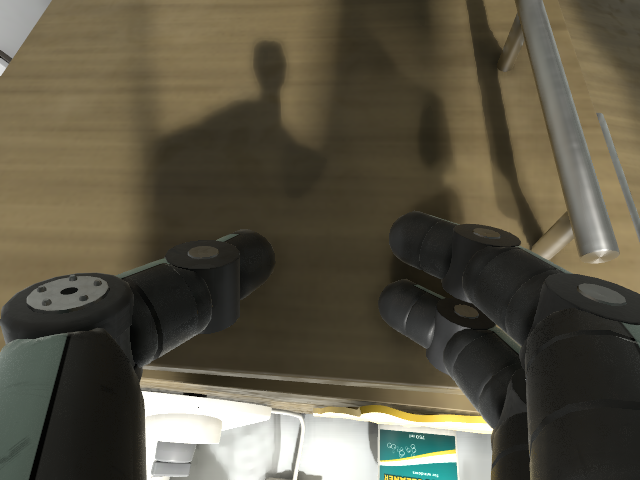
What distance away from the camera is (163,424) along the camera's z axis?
29.3 centimetres

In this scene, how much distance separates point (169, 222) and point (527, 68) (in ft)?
0.765

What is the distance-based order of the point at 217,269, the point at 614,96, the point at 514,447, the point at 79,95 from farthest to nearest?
the point at 614,96, the point at 79,95, the point at 217,269, the point at 514,447

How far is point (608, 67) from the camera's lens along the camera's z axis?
1.263ft

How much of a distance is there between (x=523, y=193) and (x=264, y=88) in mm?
167

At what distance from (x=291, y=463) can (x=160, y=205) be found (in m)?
0.493

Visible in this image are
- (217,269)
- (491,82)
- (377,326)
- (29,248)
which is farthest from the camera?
(491,82)

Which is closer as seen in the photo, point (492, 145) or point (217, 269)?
point (217, 269)

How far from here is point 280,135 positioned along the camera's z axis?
0.222 metres

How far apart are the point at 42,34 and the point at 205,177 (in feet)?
0.693

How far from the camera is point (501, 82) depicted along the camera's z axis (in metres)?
0.227

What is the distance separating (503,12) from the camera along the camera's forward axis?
0.256 meters

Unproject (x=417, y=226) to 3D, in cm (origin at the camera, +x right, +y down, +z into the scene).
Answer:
(3.5, -0.5, 13.5)

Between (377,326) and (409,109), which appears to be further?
(409,109)

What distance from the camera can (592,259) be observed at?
134 mm

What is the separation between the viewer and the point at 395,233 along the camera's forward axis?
5.53 inches

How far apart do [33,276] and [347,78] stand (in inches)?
8.35

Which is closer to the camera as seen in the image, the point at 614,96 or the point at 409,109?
the point at 409,109

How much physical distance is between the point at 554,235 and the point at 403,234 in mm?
70

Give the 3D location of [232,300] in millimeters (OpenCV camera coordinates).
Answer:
(-29, 20, 125)

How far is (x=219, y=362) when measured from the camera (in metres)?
0.165

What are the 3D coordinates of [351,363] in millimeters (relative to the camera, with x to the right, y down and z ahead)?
(14, 53, 160)

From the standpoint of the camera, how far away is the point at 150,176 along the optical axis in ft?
0.709
